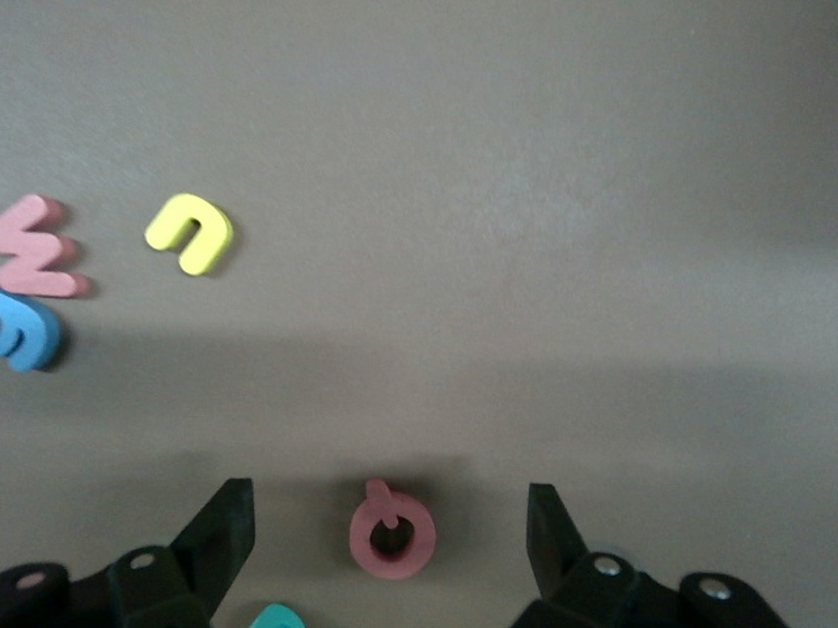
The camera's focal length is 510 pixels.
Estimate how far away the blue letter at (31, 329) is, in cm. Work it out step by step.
Real size ≈ 2.4 cm
Endpoints: (31, 300), (31, 369)
Apparent size = 369 − 300 = 69 px
Distance from the camera = focal length × real size ÷ apparent size = 510 × 2.4 ÷ 69 = 17.7 cm
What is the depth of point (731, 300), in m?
0.201
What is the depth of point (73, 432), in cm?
18.3
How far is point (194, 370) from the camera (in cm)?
18.5
